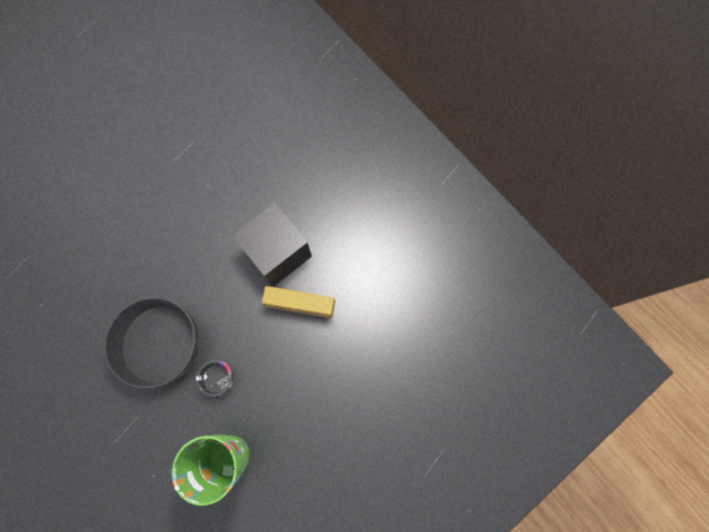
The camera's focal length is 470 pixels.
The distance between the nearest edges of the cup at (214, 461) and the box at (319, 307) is 135 millimetres.
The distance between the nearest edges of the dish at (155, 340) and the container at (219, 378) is 11 millimetres.
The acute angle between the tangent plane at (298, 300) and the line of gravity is 90°.
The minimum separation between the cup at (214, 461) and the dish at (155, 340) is 71 millimetres.
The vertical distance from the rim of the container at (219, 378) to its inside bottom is 14 millimetres.
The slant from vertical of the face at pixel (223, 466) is 90°.
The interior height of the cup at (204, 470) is 79 millimetres.
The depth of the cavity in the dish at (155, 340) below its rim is 28 millimetres.
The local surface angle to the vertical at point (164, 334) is 90°.
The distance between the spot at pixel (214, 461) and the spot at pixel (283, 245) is 231 millimetres.
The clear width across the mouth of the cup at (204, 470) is 52 millimetres.
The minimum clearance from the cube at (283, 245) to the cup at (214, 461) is 157 millimetres.
